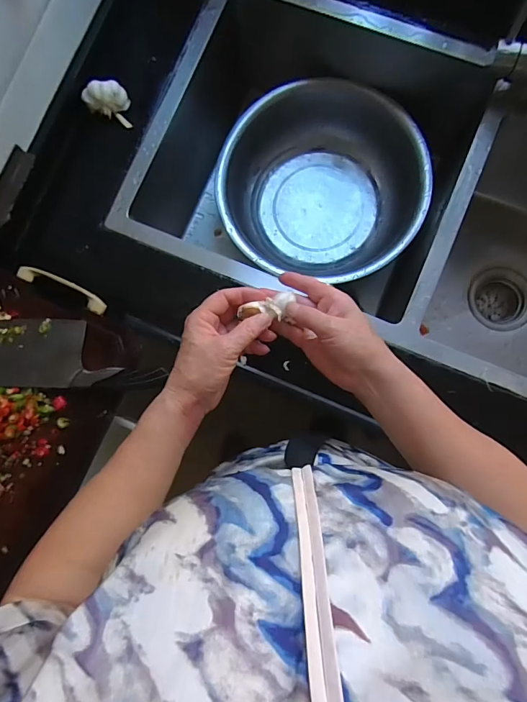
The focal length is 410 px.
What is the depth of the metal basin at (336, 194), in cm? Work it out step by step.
Opposite edges: (214, 181), (433, 181)
Physical size ≈ 36.9 cm
Size in pixels = 433 - 214 = 219 px
Distance from the camera = focal length * physical size / size in pixels = 410 * 36.9 / 219 = 69.1 cm
